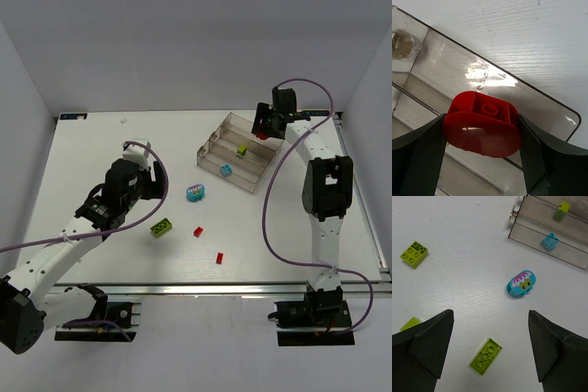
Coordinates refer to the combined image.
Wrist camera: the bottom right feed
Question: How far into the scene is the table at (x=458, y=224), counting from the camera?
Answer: From the lens, the table at (x=458, y=224) is about 38.7 centimeters away.

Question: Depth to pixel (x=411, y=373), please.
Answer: In this image, the depth of pixel (x=411, y=373) is roughly 7.9 centimeters.

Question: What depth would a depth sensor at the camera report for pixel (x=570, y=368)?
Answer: Pixel (x=570, y=368) sits 6.4 centimeters from the camera.

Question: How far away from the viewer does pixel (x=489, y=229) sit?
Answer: Looking through the camera, pixel (x=489, y=229) is about 39.5 centimeters away.

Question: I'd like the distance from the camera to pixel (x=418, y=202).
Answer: The range from the camera to pixel (x=418, y=202) is 38.6 centimeters.

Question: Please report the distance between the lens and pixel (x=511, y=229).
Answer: Pixel (x=511, y=229) has a depth from the camera of 36.7 centimeters.

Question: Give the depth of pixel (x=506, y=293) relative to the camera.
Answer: Along the camera's viewing axis, pixel (x=506, y=293) is 36.1 centimeters out.

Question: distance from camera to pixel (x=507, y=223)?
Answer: Relative to the camera, pixel (x=507, y=223) sits at a depth of 40.7 centimeters.

